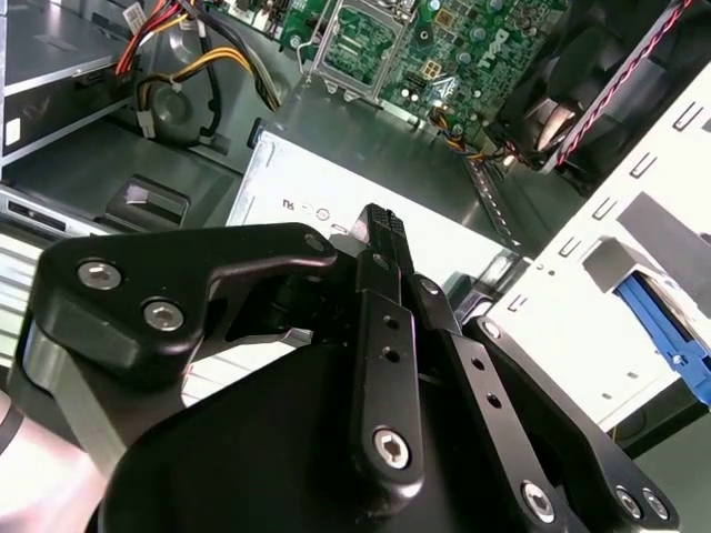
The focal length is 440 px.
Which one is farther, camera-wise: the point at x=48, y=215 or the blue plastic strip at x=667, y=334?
the blue plastic strip at x=667, y=334

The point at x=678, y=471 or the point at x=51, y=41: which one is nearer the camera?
the point at x=51, y=41

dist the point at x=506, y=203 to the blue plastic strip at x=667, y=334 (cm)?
approximately 16.2 cm

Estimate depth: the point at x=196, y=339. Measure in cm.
approximately 7.1 cm

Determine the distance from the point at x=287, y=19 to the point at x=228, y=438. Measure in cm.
approximately 29.5 cm

